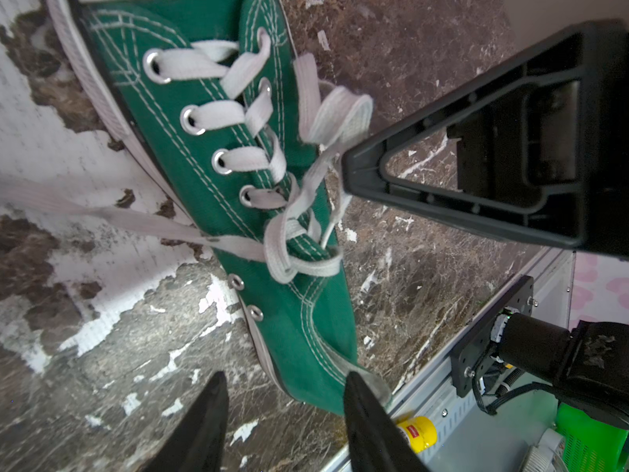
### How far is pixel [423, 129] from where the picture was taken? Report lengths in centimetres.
10.2 centimetres

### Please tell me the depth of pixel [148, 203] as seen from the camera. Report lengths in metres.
0.120 metres

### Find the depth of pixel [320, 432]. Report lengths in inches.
8.8 inches

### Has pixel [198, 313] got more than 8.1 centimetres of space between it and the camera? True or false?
true

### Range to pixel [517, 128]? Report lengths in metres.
0.102 metres

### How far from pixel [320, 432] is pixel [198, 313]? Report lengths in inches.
6.1 inches

